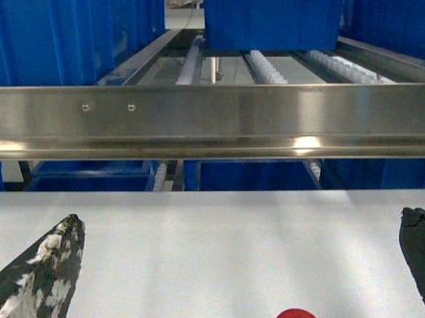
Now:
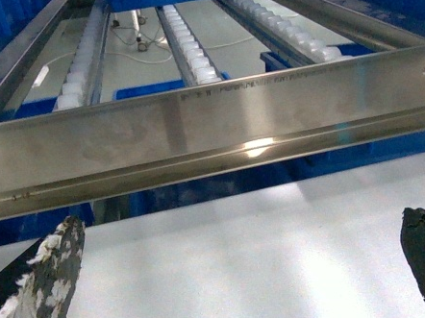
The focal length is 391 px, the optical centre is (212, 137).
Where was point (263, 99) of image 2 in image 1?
[323, 103]
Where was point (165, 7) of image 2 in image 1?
[252, 51]
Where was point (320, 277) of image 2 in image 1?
[354, 254]
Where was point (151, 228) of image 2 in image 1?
[221, 199]
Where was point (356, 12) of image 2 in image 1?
[412, 64]
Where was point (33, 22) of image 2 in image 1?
[149, 46]
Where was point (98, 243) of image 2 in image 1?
[179, 202]
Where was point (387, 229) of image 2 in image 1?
hidden
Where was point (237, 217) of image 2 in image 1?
[292, 204]
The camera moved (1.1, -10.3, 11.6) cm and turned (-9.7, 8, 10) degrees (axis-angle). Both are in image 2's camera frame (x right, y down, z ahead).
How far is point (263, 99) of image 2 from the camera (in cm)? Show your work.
In image 1: (323, 103)
Lens distortion: small
Corrected for the turn = (323, 103) rotated by (9.7, -8, -10) degrees = (255, 22)
Parallax in y = 22 − 99 = -77 px
Pixels from centre = 22 − 137 = -115 px
Depth = (focal length × move down − pixels from centre × move ahead) / parallax = (391 × (-10.3) − (-115) × 11.6) / (-77) = (-4027.3 − (-1334)) / (-77) = -2693.3 / (-77) = 35.0 cm
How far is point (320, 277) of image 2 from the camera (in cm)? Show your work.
In image 1: (354, 254)
Lens distortion: small
Corrected for the turn = (354, 254) rotated by (9.7, -8, -10) degrees = (303, 162)
Parallax in y = 162 − 277 = -115 px
Pixels from centre = 162 − 137 = 25 px
Depth = (focal length × move down − pixels from centre × move ahead) / parallax = (391 × (-10.3) − 25 × 11.6) / (-115) = (-4027.3 − 290) / (-115) = -4317.3 / (-115) = 37.5 cm
